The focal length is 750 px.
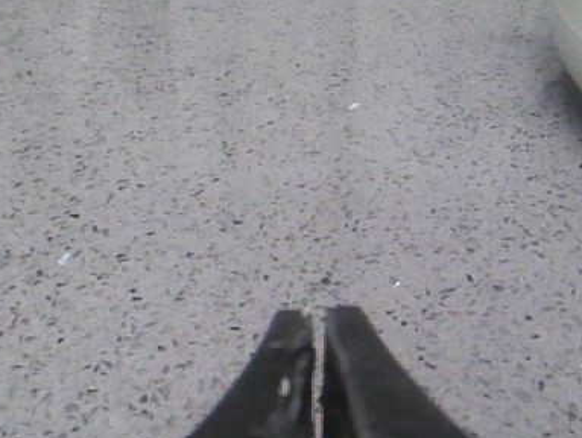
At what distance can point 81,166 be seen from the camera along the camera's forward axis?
23.8cm

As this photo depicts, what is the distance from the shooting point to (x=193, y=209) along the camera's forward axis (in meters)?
0.222

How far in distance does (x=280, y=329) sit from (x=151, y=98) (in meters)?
0.185

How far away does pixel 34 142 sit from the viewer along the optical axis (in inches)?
9.77

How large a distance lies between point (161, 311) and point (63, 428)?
0.123 feet

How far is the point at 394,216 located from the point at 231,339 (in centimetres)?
6.6

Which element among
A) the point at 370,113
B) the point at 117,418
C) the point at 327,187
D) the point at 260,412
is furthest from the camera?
the point at 370,113

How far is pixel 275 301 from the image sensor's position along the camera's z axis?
19.2cm

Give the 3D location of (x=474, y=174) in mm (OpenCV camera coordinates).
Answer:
(59, -14, 239)

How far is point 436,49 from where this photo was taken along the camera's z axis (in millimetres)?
315

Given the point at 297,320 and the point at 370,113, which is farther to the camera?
the point at 370,113

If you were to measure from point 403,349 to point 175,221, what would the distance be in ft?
0.252

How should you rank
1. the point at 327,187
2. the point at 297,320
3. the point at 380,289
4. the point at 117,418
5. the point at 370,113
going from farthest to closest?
the point at 370,113 → the point at 327,187 → the point at 380,289 → the point at 117,418 → the point at 297,320

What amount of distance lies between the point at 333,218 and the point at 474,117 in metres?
0.082

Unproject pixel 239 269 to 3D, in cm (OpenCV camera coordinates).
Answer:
(-1.4, 1.4, 20.1)

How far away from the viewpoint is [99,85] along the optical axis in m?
0.280

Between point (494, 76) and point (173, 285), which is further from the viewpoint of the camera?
point (494, 76)

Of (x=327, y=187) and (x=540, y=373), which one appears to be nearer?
(x=540, y=373)

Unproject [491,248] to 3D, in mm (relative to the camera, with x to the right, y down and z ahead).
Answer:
(56, 8, 210)

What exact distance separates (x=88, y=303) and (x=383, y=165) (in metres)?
0.104

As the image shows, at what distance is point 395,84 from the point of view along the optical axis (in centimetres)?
28.8

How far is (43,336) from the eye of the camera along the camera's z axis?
181mm

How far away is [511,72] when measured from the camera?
0.298 m
